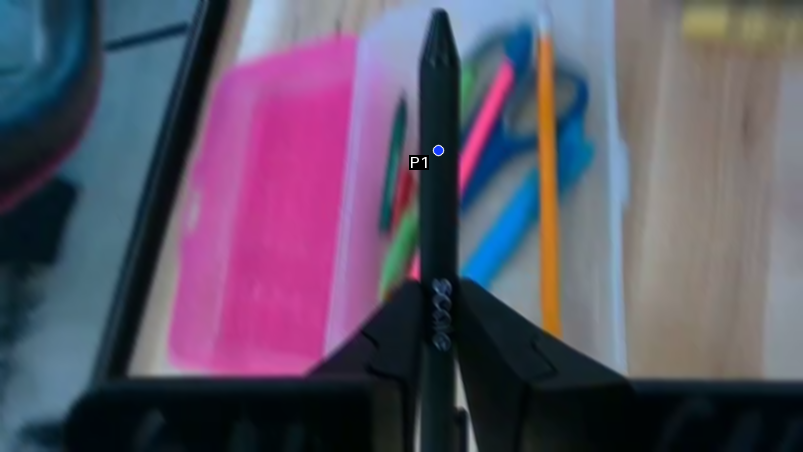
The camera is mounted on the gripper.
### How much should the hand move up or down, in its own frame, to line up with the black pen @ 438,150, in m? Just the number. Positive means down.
-0.041

